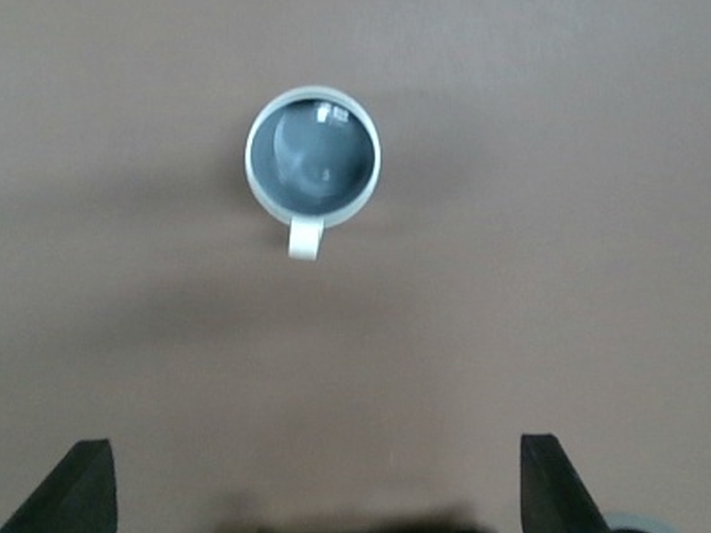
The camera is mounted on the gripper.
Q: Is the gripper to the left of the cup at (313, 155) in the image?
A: No
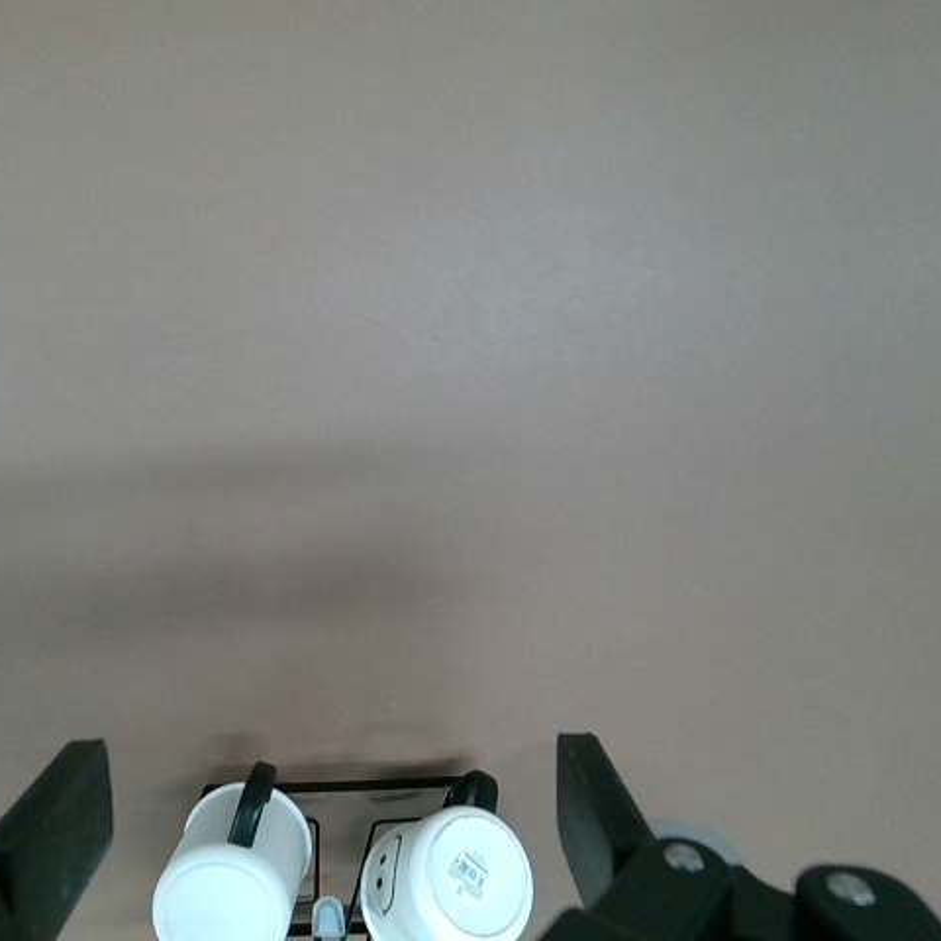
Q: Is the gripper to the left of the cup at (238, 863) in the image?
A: No
